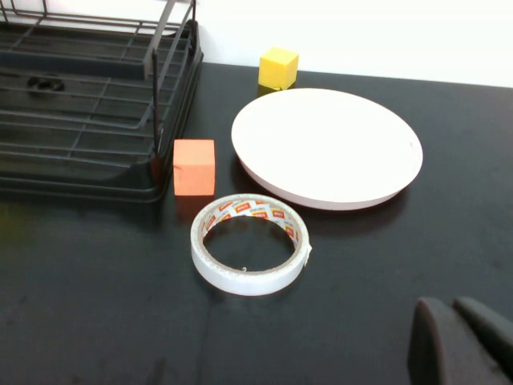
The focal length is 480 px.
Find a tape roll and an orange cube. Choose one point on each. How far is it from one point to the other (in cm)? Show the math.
Tape roll: pixel (250, 253), depth: about 39.9 cm
Orange cube: pixel (194, 168), depth: about 42.3 cm
Difference in the image plane: about 8.7 cm
Depth difference = 42.3 - 39.9 = 2.4 cm
Total distance = sqrt(difference in the image plane^2 + depth difference^2) = sqrt(8.7^2 + 2.4^2) = 9.0 cm
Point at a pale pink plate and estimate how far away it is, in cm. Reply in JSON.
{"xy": [326, 146], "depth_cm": 52.2}
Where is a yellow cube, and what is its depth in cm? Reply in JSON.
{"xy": [278, 67], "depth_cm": 59.2}
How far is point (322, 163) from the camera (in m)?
0.500
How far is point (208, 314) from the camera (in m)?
0.350
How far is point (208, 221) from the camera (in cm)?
40.6
